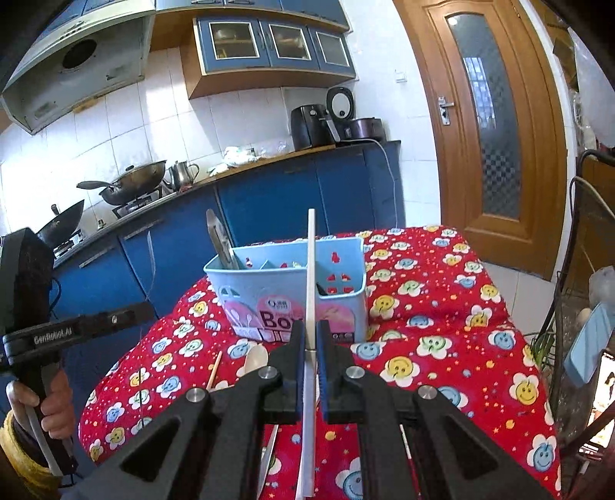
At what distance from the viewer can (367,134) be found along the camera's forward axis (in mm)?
1284

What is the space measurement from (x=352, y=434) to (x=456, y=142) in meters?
1.50

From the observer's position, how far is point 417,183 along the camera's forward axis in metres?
1.42

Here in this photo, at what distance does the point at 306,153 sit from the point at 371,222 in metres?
0.62

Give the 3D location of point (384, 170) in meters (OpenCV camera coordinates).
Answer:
(0.475, -0.604, 1.337)

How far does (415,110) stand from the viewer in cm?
114.6

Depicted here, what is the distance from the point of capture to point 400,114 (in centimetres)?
123.2

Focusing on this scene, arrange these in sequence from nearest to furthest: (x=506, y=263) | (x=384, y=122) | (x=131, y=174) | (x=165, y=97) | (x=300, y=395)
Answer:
(x=300, y=395) → (x=131, y=174) → (x=165, y=97) → (x=506, y=263) → (x=384, y=122)

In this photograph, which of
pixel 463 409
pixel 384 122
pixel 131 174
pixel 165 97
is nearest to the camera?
pixel 463 409

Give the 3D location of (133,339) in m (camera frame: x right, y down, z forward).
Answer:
(-0.642, 0.263, 0.661)

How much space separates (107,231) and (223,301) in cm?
59.4

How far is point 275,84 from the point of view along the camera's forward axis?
1.18 metres

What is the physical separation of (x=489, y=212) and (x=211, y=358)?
5.066 feet

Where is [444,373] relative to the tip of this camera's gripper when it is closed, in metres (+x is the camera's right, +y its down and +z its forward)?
(0.133, 0.068, 0.058)

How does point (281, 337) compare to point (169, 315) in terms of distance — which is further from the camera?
point (169, 315)

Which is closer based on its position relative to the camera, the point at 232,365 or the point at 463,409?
the point at 463,409

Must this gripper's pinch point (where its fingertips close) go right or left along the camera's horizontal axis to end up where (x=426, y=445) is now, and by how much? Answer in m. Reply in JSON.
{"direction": "right", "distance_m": 0.032}

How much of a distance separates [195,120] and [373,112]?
1.18 m

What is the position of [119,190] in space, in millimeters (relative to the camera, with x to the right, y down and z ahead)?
(-705, -284, 636)

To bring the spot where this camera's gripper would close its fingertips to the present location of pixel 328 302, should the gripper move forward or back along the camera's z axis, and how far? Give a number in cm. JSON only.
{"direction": "forward", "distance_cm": 11.4}

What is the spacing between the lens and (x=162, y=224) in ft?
2.19

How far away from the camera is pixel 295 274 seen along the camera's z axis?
232 mm

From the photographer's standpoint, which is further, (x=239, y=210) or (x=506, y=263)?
(x=506, y=263)

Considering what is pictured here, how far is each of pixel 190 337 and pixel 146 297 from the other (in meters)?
0.51

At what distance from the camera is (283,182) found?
36.52 inches

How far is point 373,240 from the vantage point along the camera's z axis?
1.600ft

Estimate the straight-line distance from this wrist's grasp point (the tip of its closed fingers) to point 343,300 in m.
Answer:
0.12
